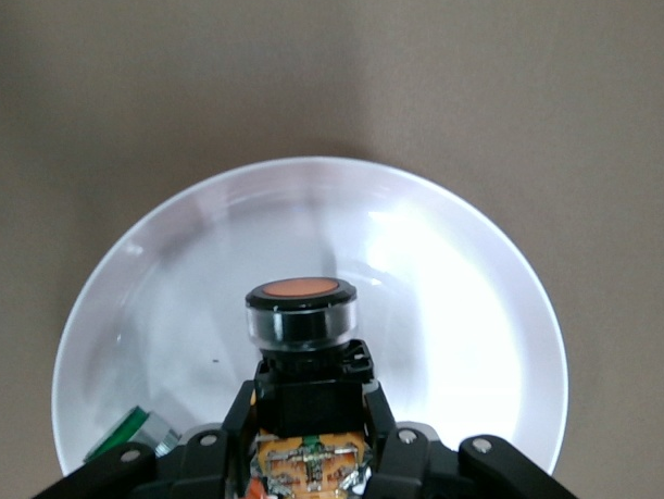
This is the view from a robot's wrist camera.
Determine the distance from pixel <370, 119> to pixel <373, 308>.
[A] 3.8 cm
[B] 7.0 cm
B

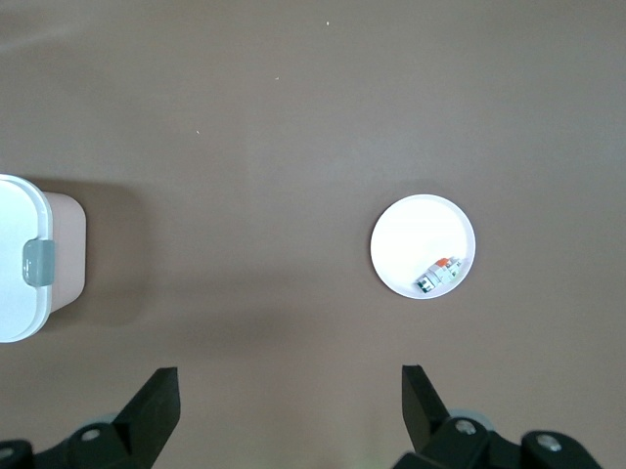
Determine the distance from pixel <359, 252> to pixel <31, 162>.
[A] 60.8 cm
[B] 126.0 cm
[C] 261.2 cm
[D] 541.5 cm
A

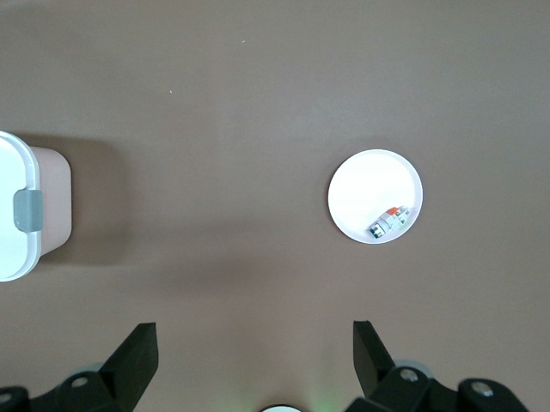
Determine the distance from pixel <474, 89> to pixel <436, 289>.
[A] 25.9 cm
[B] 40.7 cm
B

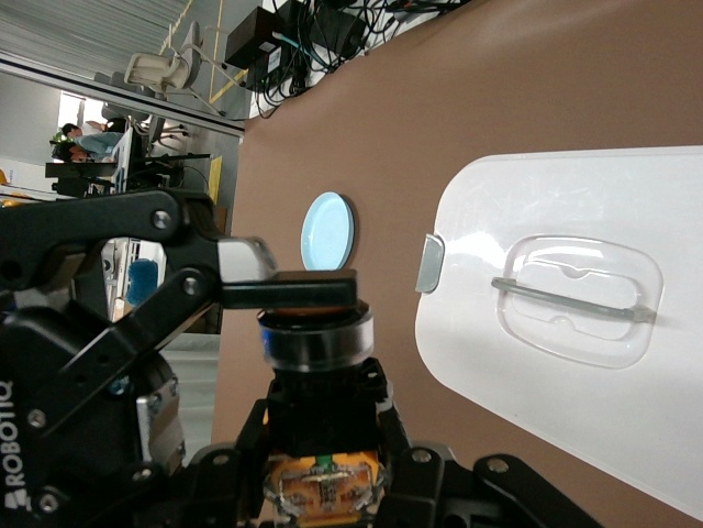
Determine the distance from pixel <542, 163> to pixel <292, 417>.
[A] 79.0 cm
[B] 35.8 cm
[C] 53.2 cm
B

